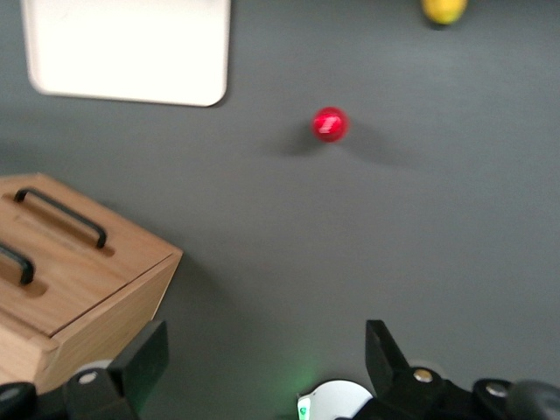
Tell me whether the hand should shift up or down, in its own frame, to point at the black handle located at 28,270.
down
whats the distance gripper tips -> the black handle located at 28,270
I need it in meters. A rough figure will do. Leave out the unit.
0.40
